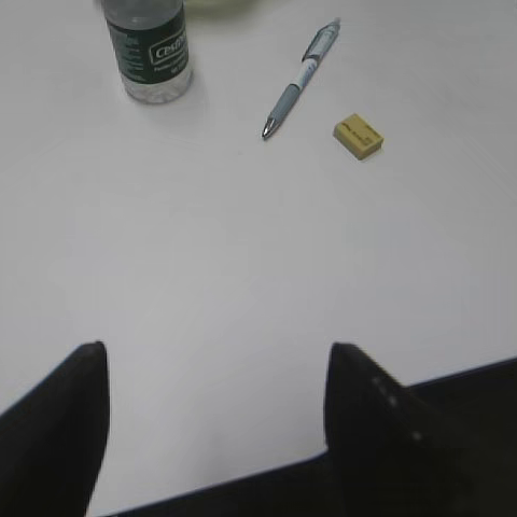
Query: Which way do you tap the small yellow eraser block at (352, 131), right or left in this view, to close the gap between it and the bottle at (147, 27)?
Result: left
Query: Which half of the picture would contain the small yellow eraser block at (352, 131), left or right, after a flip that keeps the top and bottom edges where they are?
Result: left
